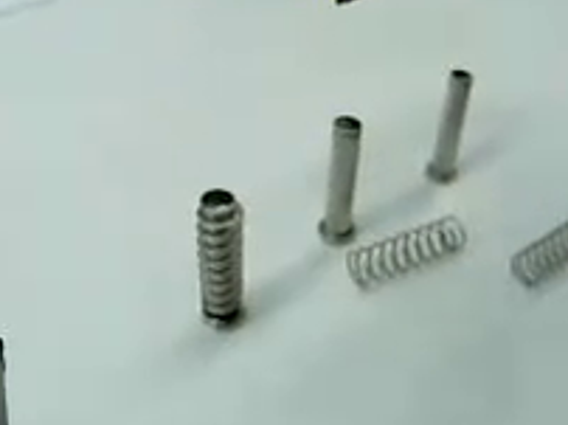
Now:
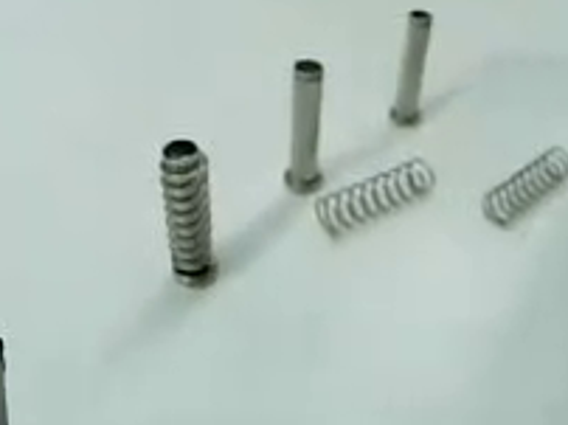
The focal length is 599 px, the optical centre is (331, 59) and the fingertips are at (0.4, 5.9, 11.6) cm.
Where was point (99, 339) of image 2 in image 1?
[126, 373]
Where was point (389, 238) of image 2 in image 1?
[418, 294]
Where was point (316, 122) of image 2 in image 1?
[352, 176]
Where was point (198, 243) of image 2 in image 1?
[229, 288]
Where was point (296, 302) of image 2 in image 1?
[324, 352]
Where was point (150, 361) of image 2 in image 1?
[176, 399]
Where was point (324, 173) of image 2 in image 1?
[358, 226]
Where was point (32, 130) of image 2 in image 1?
[71, 164]
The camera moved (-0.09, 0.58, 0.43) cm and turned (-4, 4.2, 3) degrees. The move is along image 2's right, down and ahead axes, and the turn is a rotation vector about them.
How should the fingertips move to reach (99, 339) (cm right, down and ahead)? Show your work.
In image 1: (126, 373)
Lens distortion: too large to triangulate
Depth by eye ≈ 18.0 cm
Right of the camera ≈ -8.0 cm
Down from the camera ≈ 9.7 cm
From the fingertips = (right, down, depth) - fingertips = (-8.0, 9.7, 18.0) - (0.4, 5.9, 11.6) = (-8.4, 3.8, 6.4) cm
Is that point where the fingertips would close? no
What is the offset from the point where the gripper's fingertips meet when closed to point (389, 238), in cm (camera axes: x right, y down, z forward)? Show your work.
In image 1: (418, 294)
Lens distortion: too large to triangulate
Depth by eye ≈ 23.5 cm
Right of the camera ≈ 2.4 cm
Down from the camera ≈ 7.3 cm
From the fingertips = (right, down, depth) - fingertips = (2.4, 7.3, 23.5) - (0.4, 5.9, 11.6) = (2.0, 1.4, 11.9) cm
Is that point where the fingertips would close? no
